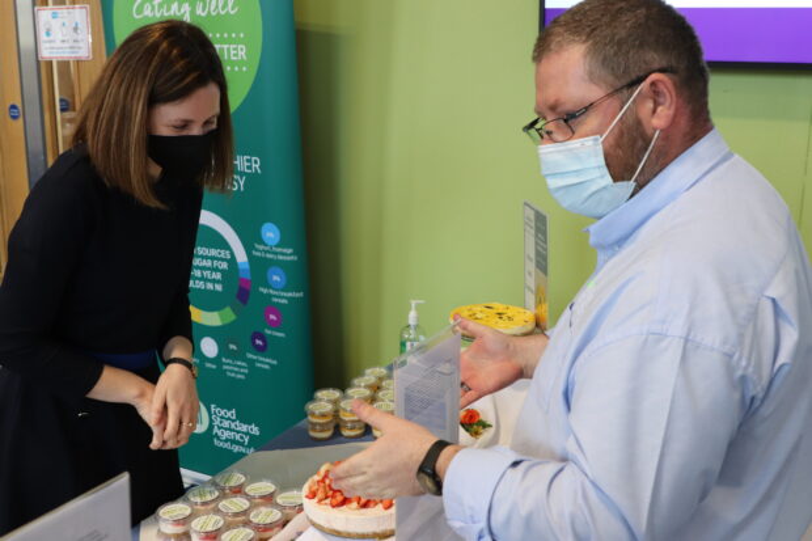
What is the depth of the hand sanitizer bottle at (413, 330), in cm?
258.2
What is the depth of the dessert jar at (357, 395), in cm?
206.4
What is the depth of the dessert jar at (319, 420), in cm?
199.2
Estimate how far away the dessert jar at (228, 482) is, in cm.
164.9
